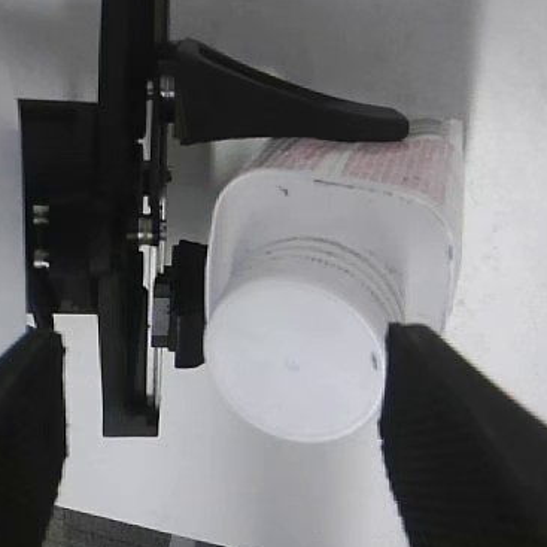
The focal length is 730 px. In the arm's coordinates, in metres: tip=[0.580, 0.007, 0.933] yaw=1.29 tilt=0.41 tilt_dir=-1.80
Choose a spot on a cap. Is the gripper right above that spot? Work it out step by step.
Cap: at (291, 353)
Going straight down, the gripper lands at: (279, 299)
Gap right in the picture ~ 0.004 m
Gap up in the picture ~ -0.010 m
Picture right, in the arm's axes = (cos(yaw), sin(yaw)) = (cos(1.29), sin(1.29)) = (0.277, 0.961)
Picture up, in the arm's axes = (-sin(yaw), cos(yaw)) = (-0.961, 0.277)
Move = gap right * picture right + gap up * picture up = 0.004 * (0.277, 0.961) + (-0.010) * (-0.961, 0.277) = (0.011, 0.001) m
Goal = tip + move = (0.580, 0.007) + (0.011, 0.001) = (0.591, 0.008) m
Distance to move = sqrt(0.011**2 + 0.001**2) = 0.011 m
Lined up (within 0.02 m)? 0.011 < 0.02, so yes
